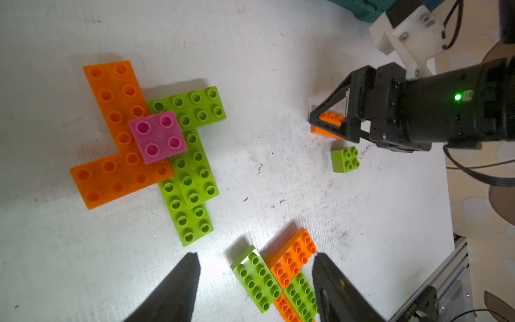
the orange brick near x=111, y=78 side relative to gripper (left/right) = left
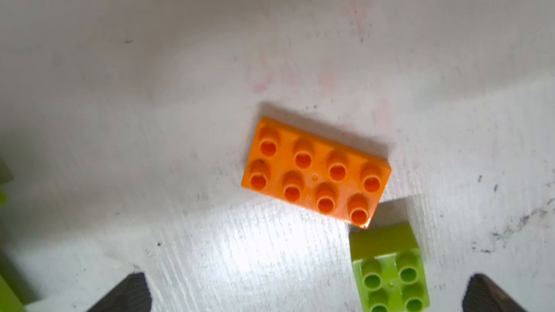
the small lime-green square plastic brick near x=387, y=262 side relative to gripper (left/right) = right
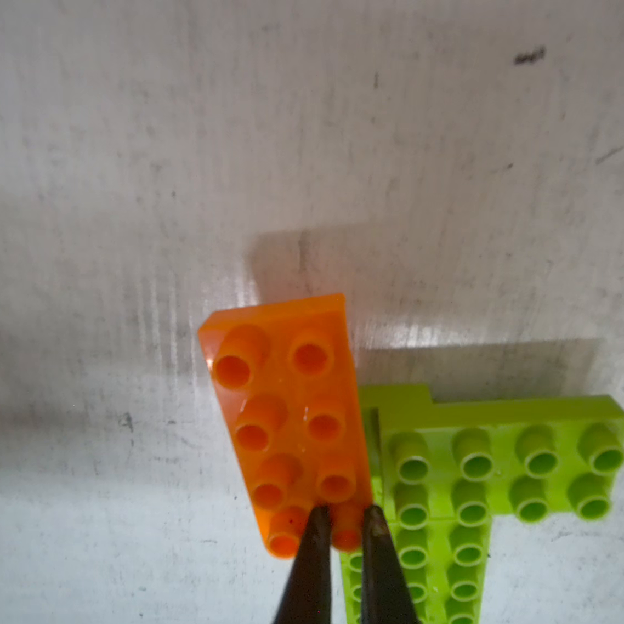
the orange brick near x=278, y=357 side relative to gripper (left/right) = left
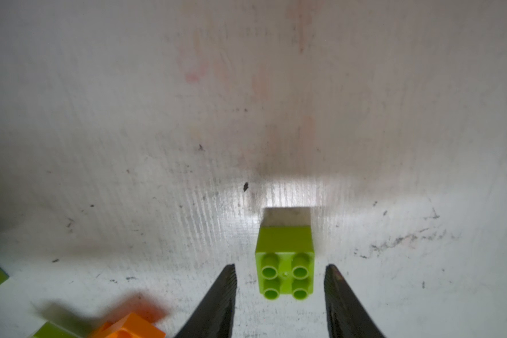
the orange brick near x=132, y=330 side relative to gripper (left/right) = left
